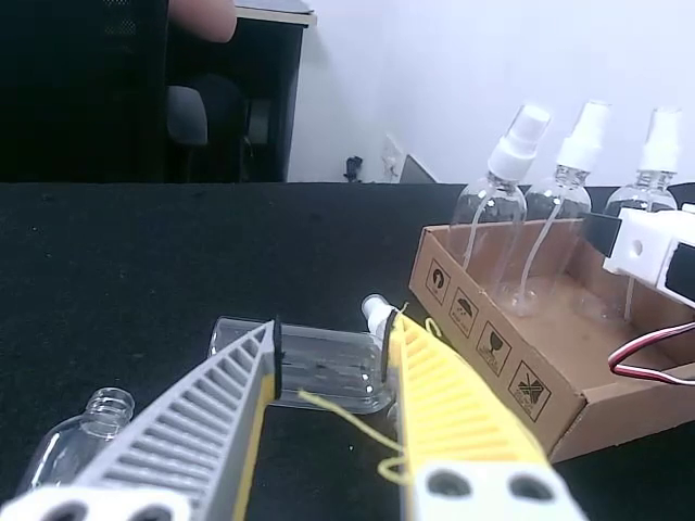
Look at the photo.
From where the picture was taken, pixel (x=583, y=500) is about 24.3 centimeters away.
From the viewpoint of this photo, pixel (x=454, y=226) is 32.2 centimeters away.
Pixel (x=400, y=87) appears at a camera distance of 144.1 centimeters.
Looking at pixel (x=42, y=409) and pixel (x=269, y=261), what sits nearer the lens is pixel (x=42, y=409).
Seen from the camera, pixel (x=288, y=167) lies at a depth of 175.1 centimeters.
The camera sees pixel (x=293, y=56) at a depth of 153.9 centimeters.
